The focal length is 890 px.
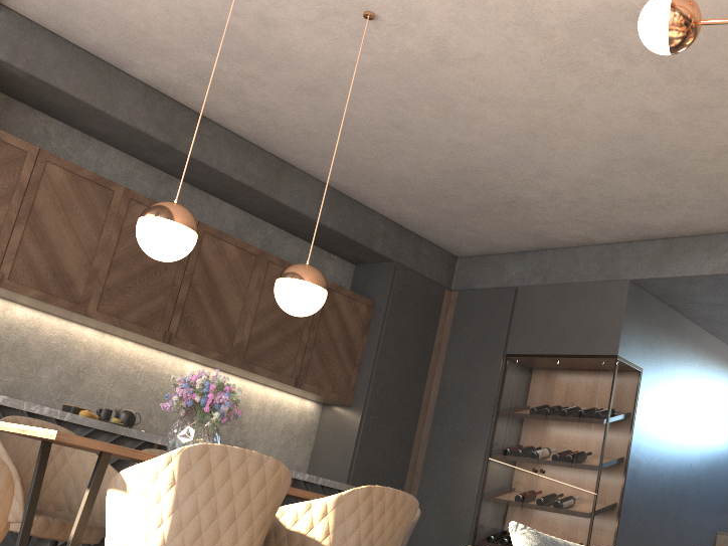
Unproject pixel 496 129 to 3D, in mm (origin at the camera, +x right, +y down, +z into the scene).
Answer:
(776, -841, 5224)

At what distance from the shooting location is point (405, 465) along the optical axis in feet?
23.1

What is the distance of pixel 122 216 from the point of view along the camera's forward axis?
5.72 metres

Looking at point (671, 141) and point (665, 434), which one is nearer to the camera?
point (671, 141)

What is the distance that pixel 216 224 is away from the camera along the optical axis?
660 cm

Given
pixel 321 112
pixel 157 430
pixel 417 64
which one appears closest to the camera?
pixel 417 64

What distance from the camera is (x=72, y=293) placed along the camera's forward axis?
5.47 metres

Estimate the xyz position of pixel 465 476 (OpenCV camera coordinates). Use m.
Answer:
(0.77, 1.56, 6.71)

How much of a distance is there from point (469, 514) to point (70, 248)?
3.39m

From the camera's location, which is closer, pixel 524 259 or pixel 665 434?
pixel 665 434

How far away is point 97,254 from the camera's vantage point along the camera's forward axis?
5588 millimetres

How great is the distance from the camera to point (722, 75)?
4.18 metres

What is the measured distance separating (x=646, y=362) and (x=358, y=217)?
2.41 metres

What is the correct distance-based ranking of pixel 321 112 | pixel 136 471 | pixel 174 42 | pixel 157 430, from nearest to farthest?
pixel 136 471 < pixel 174 42 < pixel 321 112 < pixel 157 430

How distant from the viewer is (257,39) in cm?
488

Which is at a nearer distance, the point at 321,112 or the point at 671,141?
the point at 671,141

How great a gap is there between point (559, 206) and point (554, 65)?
1798mm

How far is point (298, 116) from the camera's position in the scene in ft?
18.6

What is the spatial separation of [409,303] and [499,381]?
0.97m

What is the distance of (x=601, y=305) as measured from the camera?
6.38 m

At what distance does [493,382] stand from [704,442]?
179cm

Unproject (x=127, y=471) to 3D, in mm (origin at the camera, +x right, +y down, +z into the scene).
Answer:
(-738, 619, 2776)

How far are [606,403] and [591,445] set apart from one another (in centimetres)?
31
